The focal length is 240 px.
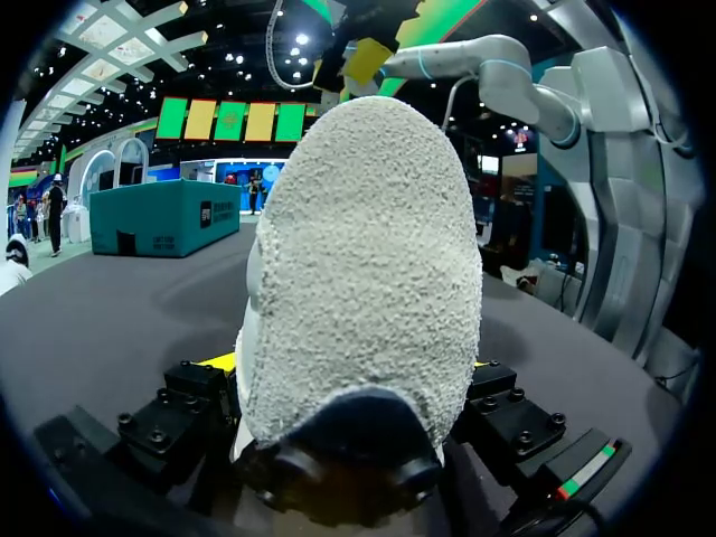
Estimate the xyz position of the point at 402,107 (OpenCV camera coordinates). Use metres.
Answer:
(0.016, -0.049, 0.060)

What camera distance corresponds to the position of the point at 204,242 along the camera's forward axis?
1.423 feet

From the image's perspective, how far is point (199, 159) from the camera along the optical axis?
4400 mm

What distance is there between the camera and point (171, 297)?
0.209 metres

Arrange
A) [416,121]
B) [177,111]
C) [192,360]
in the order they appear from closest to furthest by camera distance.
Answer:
1. [416,121]
2. [192,360]
3. [177,111]

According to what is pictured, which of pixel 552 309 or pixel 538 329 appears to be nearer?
pixel 538 329

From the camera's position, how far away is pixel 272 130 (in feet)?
15.729

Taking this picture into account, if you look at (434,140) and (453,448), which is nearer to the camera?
(434,140)

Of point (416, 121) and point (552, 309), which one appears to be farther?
point (552, 309)

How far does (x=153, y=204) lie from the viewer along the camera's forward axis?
0.306 m

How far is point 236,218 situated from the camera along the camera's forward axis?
641 millimetres

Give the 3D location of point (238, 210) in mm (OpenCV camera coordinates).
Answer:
(-338, -173, 651)

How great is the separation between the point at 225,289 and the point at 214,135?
6.060m

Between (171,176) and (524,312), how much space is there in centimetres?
645.5

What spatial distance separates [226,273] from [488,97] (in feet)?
1.882

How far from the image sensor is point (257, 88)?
424.3 centimetres

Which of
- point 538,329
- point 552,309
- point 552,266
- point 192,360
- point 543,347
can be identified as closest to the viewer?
point 192,360

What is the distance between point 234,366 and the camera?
0.078m

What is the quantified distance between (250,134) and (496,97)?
229.91 inches

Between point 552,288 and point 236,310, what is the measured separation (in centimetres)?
122.6

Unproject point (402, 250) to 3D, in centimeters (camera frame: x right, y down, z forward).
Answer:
(1.2, -0.4, 5.4)

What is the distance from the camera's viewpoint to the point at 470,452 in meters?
0.080

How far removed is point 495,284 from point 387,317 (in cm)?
42.6
